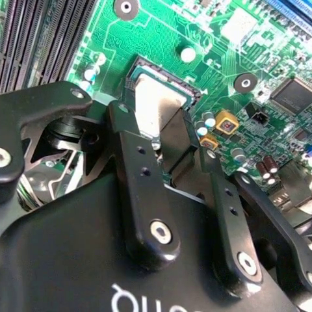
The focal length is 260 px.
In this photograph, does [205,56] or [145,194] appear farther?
[205,56]

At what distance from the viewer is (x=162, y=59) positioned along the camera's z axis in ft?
0.45

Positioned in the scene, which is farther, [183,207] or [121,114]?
[121,114]

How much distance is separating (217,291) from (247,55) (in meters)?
0.11

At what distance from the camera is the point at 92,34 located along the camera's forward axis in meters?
0.13

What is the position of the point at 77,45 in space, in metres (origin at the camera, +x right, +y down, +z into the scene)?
(-0.039, -0.056, 0.126)

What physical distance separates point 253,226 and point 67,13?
0.422 ft

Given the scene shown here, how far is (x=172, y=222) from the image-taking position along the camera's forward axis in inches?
2.85

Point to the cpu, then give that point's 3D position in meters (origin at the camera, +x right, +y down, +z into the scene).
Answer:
(158, 97), at (0.001, -0.033, 0.145)

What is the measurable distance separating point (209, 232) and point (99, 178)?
40mm

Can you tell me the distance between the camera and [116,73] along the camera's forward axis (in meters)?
0.14

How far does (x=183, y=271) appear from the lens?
2.73 inches

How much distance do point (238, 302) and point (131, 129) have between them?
68 mm

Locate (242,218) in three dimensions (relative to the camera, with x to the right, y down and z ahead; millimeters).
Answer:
(30, 22, 93)

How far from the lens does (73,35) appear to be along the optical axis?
0.12m

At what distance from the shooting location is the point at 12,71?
0.439 feet

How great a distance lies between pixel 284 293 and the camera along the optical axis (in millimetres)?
85

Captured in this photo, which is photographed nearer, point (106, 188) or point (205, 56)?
point (106, 188)
